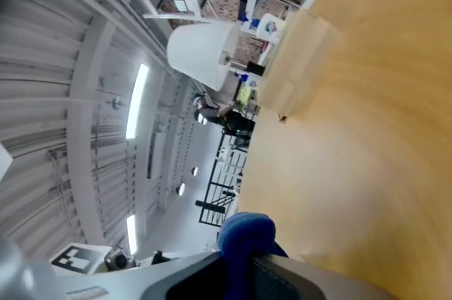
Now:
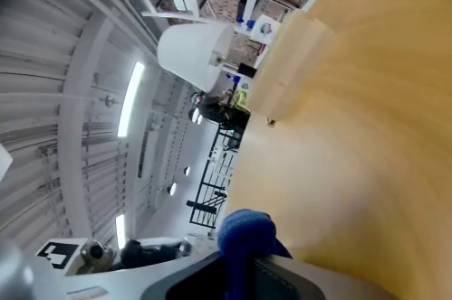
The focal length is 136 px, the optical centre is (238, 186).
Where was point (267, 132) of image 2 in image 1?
[279, 128]
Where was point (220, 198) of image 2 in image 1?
[229, 197]
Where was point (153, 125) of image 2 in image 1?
[160, 126]
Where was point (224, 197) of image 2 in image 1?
[232, 196]
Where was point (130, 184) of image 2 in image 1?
[140, 185]
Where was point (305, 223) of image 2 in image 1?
[322, 211]
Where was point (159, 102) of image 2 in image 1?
[165, 103]
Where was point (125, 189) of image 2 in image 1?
[135, 190]
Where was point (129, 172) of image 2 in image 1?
[139, 173]
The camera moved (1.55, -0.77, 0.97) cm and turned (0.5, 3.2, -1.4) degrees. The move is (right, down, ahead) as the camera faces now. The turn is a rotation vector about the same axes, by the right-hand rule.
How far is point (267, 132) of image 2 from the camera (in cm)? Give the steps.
In image 1: (279, 128)
Lens distortion: small
Without the rotation = (279, 128) rotated by (-0.5, -3.2, 1.4) degrees = (272, 131)
Disparity in x = 272 − 267 = 5 px, too small to triangulate
Depth ≈ 33.8 cm
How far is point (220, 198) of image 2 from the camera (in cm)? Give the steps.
In image 1: (229, 197)
Lens distortion: small
Without the rotation = (229, 197) rotated by (-0.5, -3.2, 1.4) degrees = (221, 198)
Disparity in x = 221 − 220 = 1 px, too small to triangulate
Depth ≈ 387.4 cm
